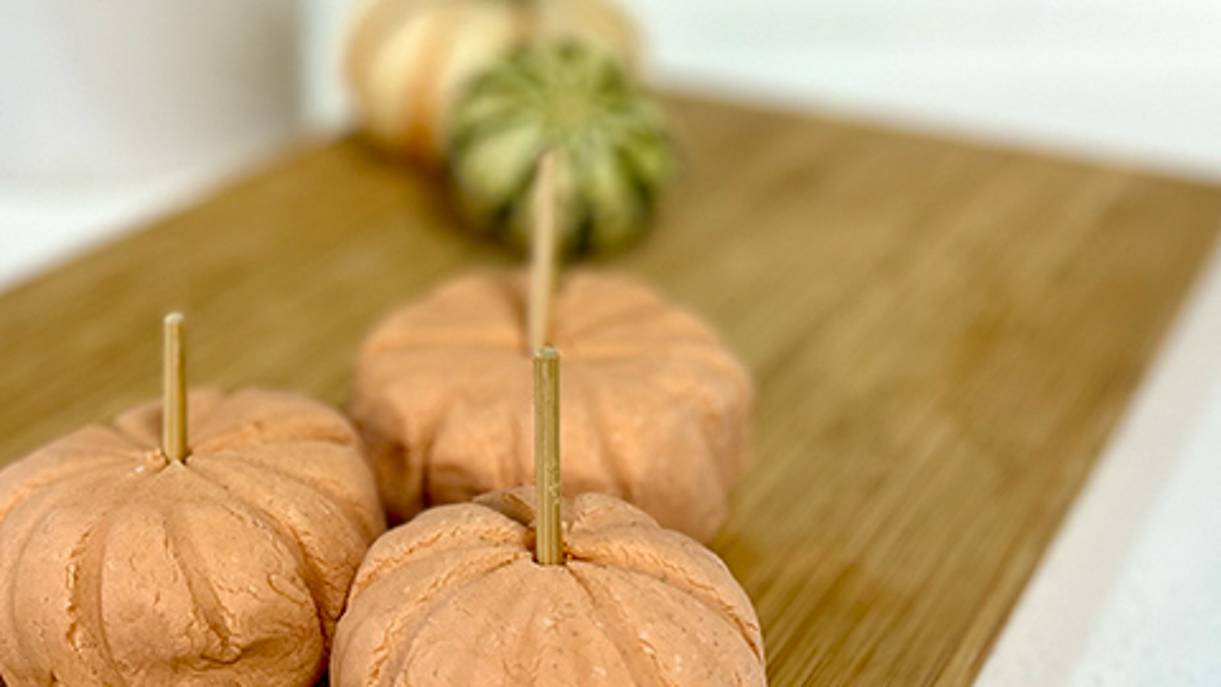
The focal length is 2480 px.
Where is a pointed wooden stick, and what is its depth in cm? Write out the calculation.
Pixel: (548, 456)
Endpoints: (545, 347), (550, 566)
Apparent size = √((550 − 545)² + (566 − 347)²) = 219 px
True size ≈ 4.0 cm
Distance = focal length × true size ÷ apparent size = 2480 × 4.0 ÷ 219 = 45.3 cm
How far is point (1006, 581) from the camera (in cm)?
51.5
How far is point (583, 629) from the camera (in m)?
0.445
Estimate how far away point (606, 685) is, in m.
0.438
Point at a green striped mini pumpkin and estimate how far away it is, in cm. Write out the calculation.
Pixel: (565, 123)
Endpoints: (454, 120), (670, 174)
Apparent size = √((670 − 454)² + (174 − 120)²) = 223 px
True size ≈ 6.0 cm
Distance = focal length × true size ÷ apparent size = 2480 × 6.0 ÷ 223 = 66.7 cm
